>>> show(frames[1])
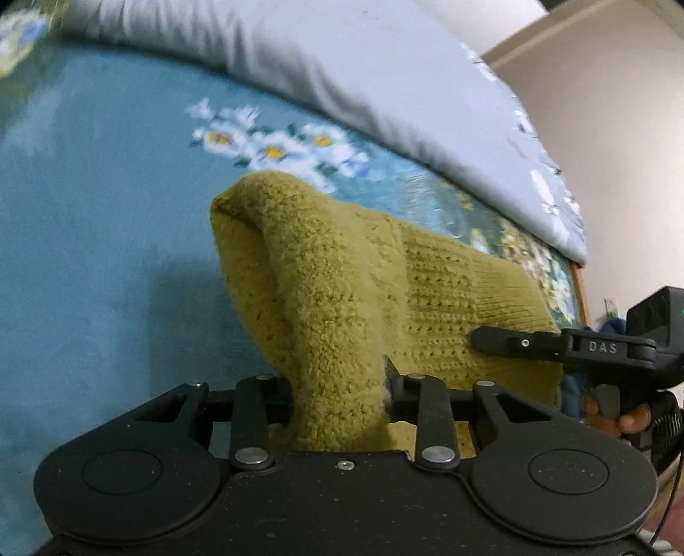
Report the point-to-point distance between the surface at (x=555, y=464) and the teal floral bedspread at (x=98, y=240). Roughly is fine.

about 29cm

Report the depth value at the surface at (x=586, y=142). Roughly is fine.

about 183cm

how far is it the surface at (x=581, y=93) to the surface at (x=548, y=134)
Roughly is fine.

about 57cm

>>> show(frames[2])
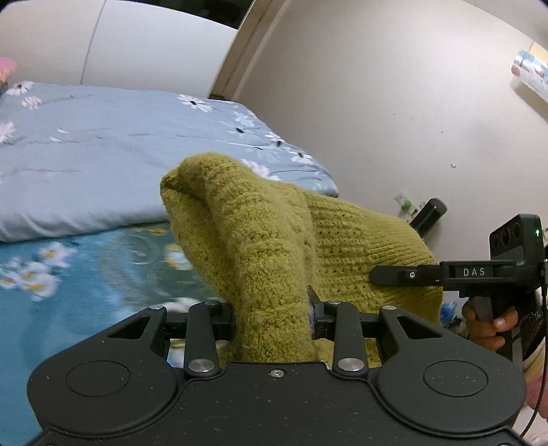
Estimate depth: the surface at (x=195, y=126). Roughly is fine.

about 111cm

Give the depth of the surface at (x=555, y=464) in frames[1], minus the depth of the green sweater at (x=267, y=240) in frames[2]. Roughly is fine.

-5cm

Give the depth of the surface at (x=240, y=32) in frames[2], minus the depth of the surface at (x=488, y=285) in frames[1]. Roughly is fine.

249cm

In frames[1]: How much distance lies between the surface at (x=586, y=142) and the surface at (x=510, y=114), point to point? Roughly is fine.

about 150cm

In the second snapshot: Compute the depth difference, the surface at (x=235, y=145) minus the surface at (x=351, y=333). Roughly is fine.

about 100cm

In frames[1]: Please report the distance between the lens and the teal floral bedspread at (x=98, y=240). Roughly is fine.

about 20cm

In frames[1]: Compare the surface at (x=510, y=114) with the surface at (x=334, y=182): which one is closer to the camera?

the surface at (x=334, y=182)

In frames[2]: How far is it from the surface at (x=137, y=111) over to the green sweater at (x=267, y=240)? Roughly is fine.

about 121cm

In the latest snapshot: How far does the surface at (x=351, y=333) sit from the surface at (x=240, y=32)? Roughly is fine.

about 381cm

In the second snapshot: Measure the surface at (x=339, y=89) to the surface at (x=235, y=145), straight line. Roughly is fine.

about 170cm

